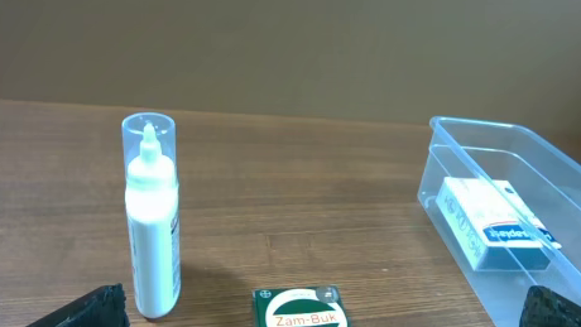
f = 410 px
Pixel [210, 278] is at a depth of thirty-four centimetres.
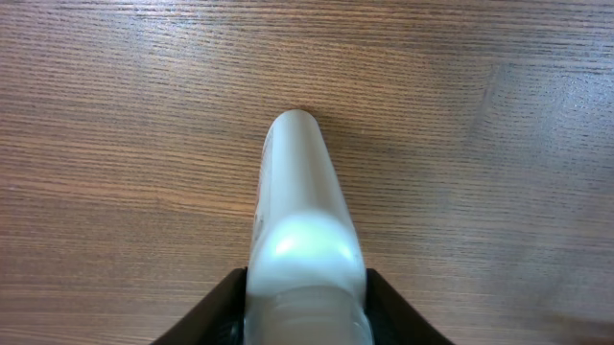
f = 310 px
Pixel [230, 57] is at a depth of fourteen centimetres.
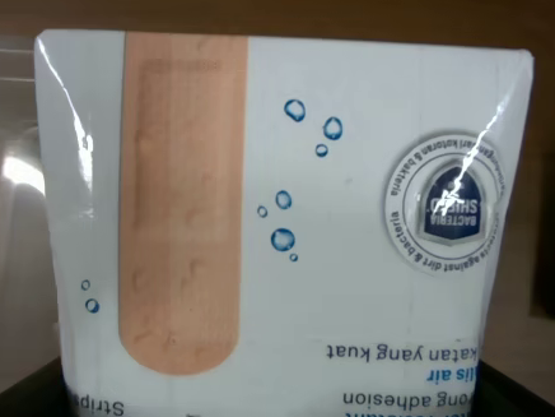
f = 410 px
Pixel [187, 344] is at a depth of seven centimetres.
